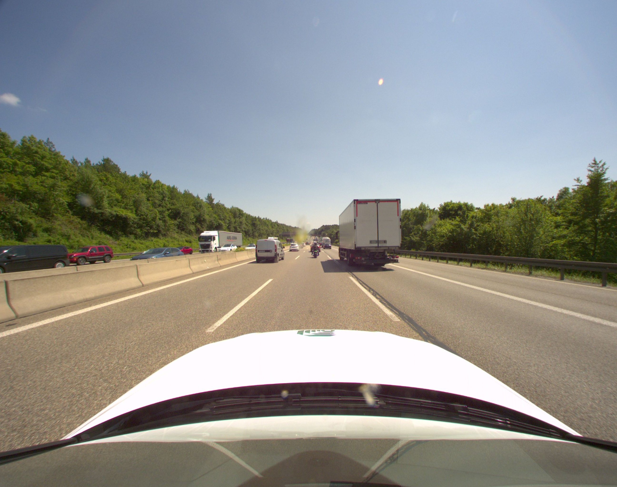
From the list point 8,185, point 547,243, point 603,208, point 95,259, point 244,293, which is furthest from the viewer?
point 8,185

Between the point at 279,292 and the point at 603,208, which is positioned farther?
the point at 603,208

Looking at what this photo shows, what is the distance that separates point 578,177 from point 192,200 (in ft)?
256

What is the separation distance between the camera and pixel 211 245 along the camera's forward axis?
132ft

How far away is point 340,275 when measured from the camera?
11.0 meters

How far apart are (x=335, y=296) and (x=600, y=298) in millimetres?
6717

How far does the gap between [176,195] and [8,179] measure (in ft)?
102

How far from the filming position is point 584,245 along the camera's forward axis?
1625 cm

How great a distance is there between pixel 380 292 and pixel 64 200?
45.6m

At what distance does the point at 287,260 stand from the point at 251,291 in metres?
13.4

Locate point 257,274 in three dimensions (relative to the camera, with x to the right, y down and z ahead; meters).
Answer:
(-2.73, 1.59, 11.38)

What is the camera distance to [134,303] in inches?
238

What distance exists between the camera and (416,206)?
3739cm

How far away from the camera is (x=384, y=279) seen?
31.4 feet

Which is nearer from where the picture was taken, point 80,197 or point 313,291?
point 313,291

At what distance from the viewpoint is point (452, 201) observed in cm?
4210

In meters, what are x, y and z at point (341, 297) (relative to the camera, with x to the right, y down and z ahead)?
(0.80, 1.53, 6.50)

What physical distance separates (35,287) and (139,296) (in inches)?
81.3

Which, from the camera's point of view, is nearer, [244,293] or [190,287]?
[244,293]

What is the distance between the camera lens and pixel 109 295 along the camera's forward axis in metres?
7.06

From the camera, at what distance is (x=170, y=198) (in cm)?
5879

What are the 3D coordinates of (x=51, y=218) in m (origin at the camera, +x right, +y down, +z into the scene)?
(-34.83, -3.06, 30.80)

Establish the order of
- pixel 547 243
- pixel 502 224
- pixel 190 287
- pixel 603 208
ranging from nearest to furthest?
1. pixel 190 287
2. pixel 603 208
3. pixel 547 243
4. pixel 502 224
